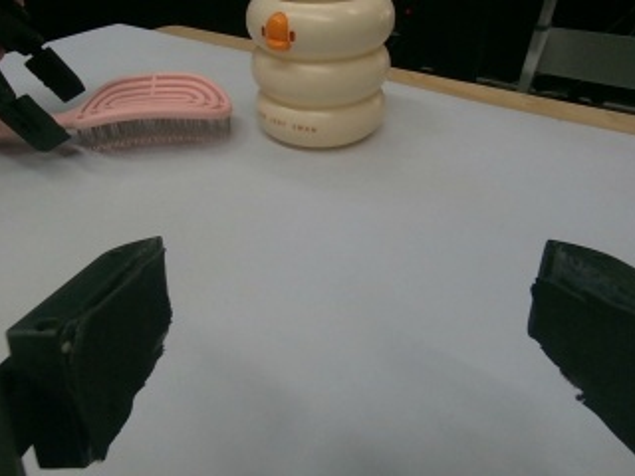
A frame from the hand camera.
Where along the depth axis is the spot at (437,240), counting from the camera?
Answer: 24.2 centimeters
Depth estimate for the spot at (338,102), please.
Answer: 29.7 centimeters
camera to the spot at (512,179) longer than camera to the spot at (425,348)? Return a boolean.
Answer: true
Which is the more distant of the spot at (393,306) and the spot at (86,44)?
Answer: the spot at (86,44)
